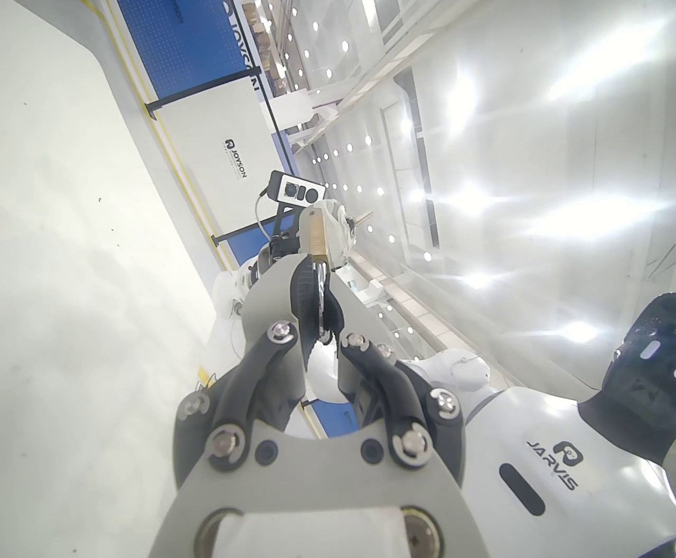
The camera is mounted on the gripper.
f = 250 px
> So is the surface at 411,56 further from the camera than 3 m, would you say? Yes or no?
yes
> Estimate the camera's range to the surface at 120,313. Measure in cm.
31.3 cm
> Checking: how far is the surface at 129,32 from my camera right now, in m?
2.040 m
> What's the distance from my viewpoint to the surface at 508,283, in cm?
446.6 cm
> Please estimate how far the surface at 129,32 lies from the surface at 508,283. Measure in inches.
239.5 in
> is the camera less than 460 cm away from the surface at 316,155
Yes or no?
no
